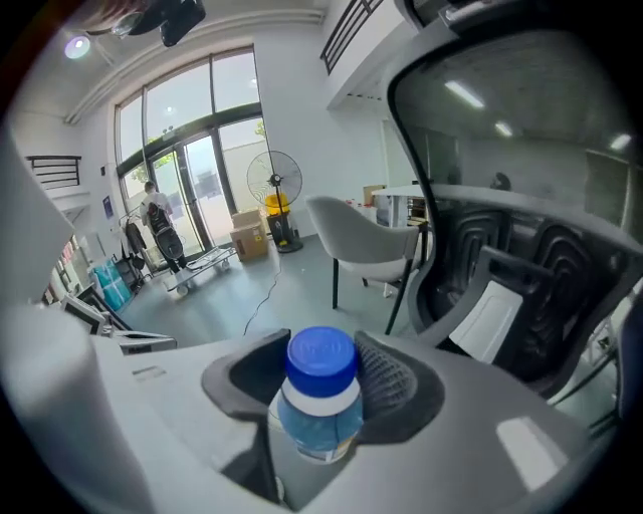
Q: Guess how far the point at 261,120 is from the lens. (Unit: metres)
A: 2.25 m or so.
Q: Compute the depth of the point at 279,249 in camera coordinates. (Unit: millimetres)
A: The camera is 2379 mm from the point at 279,249.
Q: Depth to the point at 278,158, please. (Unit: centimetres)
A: Its depth is about 230 cm.
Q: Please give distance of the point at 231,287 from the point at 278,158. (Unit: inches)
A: Roughly 87 in.
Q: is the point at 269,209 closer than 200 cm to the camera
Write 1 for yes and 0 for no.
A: 0
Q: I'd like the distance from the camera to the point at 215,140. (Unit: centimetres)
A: I'd say 212 cm.
